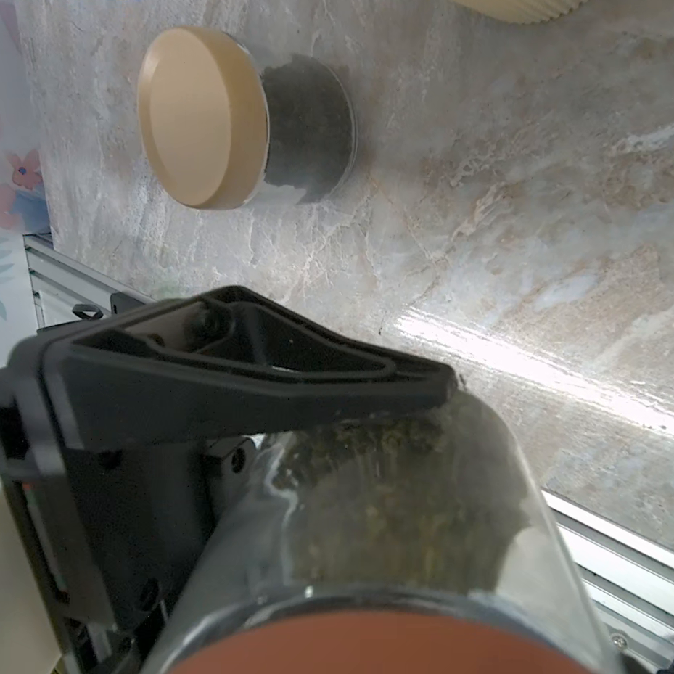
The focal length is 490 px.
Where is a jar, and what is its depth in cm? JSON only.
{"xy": [249, 133], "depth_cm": 25.4}
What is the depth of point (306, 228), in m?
0.381
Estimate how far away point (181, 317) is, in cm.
11.7
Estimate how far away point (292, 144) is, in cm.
28.1
